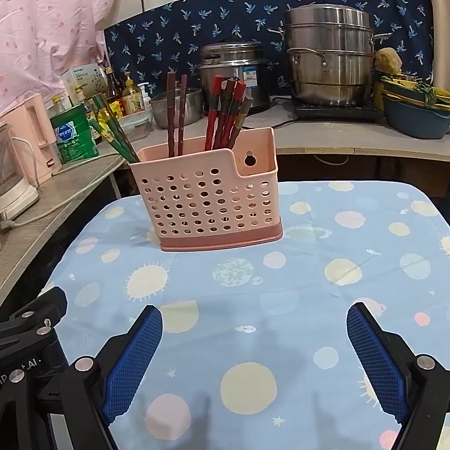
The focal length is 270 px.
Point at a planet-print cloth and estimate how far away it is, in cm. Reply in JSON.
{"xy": [254, 408], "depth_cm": 20.5}
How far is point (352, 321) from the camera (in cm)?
10.7
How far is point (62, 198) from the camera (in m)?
0.452
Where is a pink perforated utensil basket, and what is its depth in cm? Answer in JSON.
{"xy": [206, 200], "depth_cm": 33.5}
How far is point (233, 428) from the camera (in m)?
0.192
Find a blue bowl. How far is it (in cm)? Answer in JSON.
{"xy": [422, 122], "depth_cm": 57.4}
